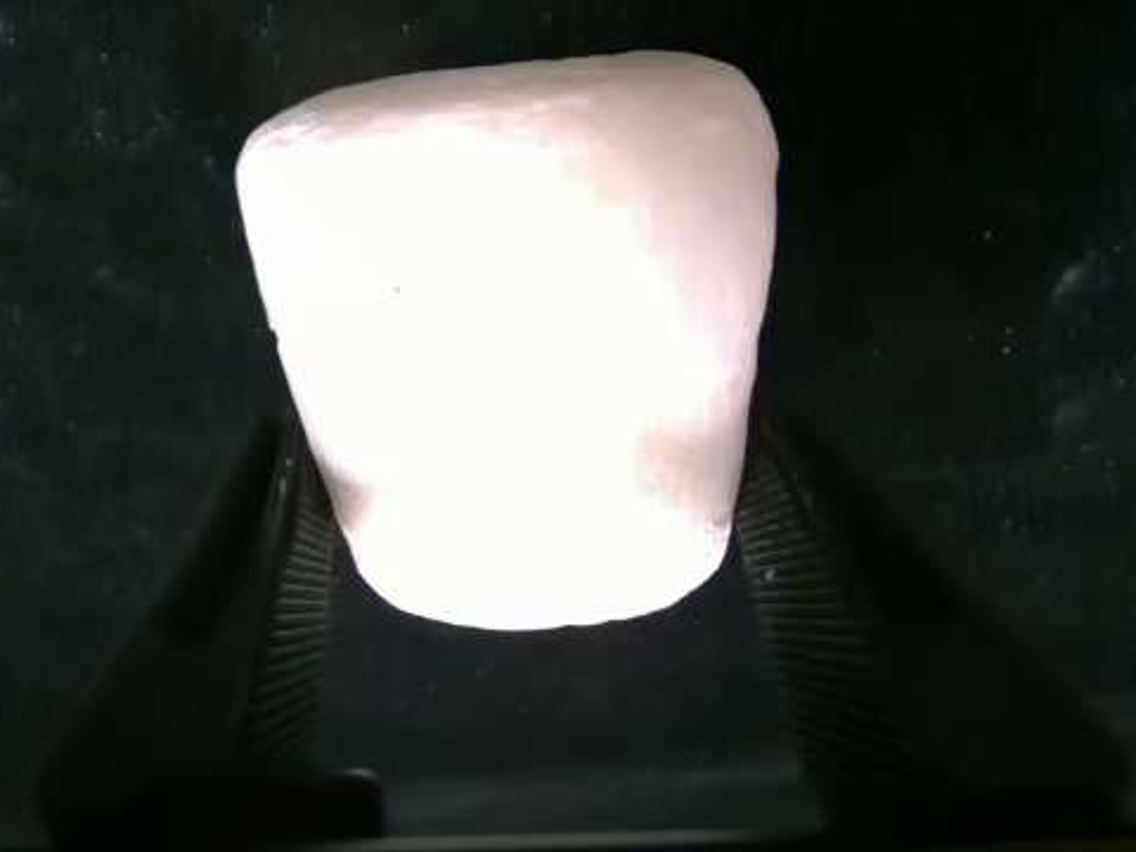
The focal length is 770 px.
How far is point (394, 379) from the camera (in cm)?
9.6
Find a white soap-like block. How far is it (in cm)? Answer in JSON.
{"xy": [510, 214], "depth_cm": 8.3}
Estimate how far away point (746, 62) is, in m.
0.090
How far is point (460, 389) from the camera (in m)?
0.096
